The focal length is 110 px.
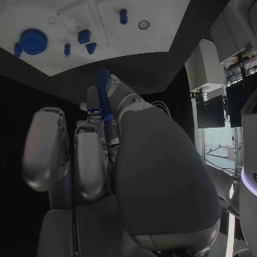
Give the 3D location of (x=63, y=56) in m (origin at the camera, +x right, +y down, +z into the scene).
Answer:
(-0.168, -0.148, 0.234)

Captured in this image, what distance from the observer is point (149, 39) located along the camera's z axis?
23.5 cm

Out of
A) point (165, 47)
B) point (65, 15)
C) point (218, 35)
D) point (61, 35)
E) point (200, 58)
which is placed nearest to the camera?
point (65, 15)

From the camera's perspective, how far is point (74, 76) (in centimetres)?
34.7

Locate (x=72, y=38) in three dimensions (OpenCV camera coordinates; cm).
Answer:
(-11.9, -15.2, 18.7)

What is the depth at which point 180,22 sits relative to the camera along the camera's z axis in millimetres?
181

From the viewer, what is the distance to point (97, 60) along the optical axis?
0.292 metres

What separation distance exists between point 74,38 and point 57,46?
0.048 metres

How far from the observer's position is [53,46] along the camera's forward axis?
7.54 inches

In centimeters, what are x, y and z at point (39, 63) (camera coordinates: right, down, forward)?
(-24.4, -14.1, 22.6)

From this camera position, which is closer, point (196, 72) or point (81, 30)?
point (81, 30)

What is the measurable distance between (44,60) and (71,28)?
5.08 inches

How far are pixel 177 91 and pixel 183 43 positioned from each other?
48.65 inches

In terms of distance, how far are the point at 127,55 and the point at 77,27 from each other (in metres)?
0.163

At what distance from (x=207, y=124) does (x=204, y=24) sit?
1758mm

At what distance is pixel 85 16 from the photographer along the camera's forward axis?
147 mm

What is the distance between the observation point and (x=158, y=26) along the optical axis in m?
0.192

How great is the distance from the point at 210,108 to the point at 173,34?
1.712 metres

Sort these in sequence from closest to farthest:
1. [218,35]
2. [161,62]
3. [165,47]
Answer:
[165,47]
[161,62]
[218,35]

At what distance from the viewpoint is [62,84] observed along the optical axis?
372 mm

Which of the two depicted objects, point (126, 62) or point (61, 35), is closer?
point (61, 35)

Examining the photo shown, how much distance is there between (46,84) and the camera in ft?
1.095

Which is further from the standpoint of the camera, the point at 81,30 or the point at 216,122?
the point at 216,122
